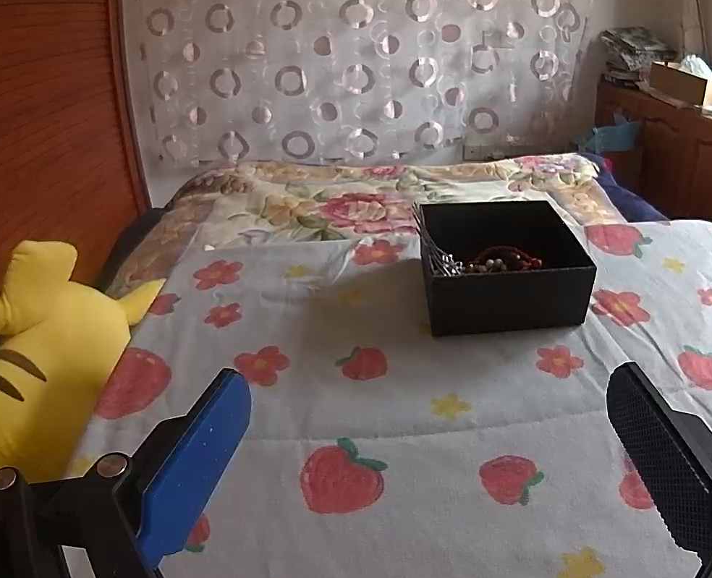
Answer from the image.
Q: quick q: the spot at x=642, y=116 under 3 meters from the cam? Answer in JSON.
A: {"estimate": true}
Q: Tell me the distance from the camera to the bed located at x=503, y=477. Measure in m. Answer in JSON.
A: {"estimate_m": 0.23}
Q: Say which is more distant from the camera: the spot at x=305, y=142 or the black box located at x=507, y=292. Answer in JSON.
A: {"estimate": "spot at x=305, y=142"}
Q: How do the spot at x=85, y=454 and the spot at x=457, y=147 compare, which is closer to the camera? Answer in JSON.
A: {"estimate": "spot at x=85, y=454"}
